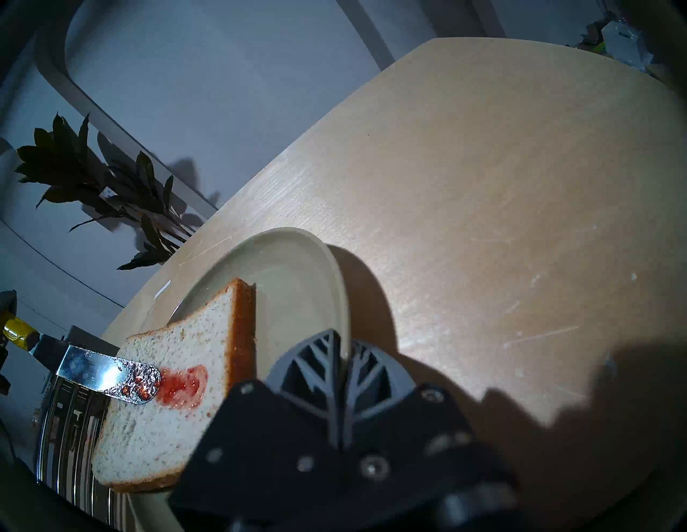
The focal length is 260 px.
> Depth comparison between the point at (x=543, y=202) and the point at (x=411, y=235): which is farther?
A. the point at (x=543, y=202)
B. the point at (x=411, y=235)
B. the point at (x=411, y=235)
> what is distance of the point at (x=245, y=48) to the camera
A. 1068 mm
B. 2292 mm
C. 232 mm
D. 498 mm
A. 1068 mm
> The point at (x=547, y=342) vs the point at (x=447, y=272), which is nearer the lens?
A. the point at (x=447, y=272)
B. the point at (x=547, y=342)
B. the point at (x=547, y=342)
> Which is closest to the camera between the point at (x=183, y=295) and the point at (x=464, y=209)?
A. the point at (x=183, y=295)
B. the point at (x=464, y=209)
B. the point at (x=464, y=209)
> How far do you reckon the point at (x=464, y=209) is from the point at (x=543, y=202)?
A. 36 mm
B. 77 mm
A. 36 mm
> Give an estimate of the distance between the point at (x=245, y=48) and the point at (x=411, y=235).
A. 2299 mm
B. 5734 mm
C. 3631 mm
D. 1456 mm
D. 1456 mm
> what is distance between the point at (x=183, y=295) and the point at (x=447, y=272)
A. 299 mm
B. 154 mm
A. 299 mm
